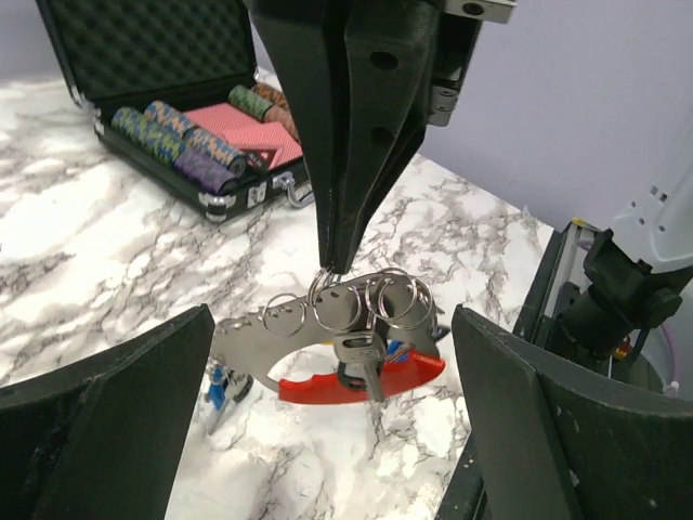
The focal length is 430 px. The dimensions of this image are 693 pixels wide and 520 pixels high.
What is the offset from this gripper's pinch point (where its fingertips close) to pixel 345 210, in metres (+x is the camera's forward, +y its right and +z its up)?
(0.024, 0.005, 0.041)

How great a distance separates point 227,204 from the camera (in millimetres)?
451

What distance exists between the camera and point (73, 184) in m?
0.450

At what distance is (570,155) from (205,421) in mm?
663

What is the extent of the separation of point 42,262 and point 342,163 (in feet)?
1.108

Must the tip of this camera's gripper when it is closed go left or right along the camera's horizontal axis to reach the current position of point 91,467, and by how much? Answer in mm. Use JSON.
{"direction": "left", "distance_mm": 43}

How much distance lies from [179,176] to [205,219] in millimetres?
54

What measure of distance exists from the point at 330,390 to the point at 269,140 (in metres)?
0.421

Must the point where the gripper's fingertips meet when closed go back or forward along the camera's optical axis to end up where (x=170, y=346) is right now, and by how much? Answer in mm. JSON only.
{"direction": "back", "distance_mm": 33}

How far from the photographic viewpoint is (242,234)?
1.538ft

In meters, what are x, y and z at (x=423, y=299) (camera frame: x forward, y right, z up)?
(0.194, 0.034, -0.016)

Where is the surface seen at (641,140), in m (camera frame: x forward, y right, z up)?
(0.624, 0.435, 0.186)

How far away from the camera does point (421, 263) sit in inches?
20.65

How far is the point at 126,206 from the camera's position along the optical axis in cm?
44.8

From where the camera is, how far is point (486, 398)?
11.5 cm

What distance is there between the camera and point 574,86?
63.1 centimetres

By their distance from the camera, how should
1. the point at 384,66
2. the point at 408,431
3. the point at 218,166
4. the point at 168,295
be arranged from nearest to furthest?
the point at 384,66 → the point at 408,431 → the point at 168,295 → the point at 218,166

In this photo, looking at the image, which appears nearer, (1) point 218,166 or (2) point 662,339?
(1) point 218,166

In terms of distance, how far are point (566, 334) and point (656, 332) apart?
17.8 cm

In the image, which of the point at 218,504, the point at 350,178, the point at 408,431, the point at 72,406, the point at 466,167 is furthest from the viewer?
the point at 466,167

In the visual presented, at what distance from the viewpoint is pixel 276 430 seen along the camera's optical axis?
320 millimetres

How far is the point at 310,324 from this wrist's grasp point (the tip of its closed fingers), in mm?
61

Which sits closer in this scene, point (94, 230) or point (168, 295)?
point (168, 295)

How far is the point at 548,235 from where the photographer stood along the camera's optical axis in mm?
674

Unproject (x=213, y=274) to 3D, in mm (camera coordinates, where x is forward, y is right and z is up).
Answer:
(415, -133, -9)

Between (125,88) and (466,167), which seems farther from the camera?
(466,167)

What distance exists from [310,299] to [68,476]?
0.134 m
